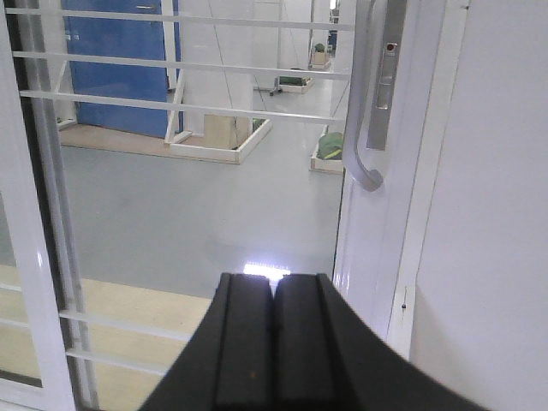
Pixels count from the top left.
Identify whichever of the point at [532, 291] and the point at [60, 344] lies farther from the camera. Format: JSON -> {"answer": "point at [60, 344]"}
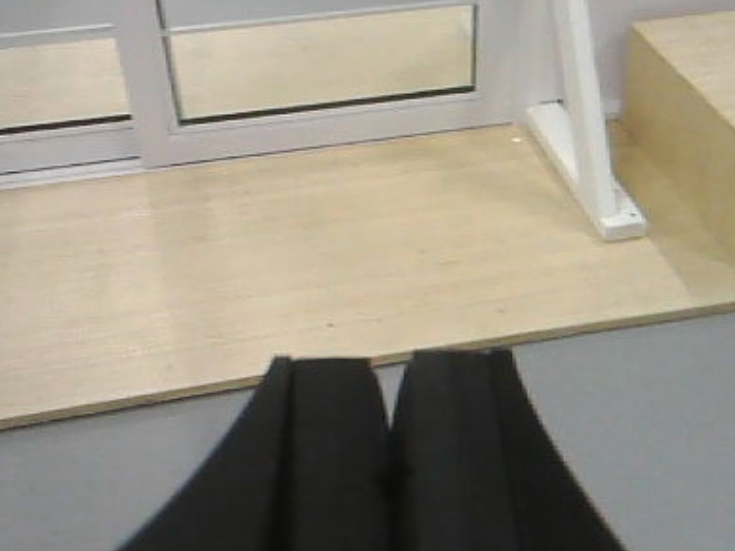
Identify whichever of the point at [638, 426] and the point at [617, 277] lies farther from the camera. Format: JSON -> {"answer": "point at [617, 277]"}
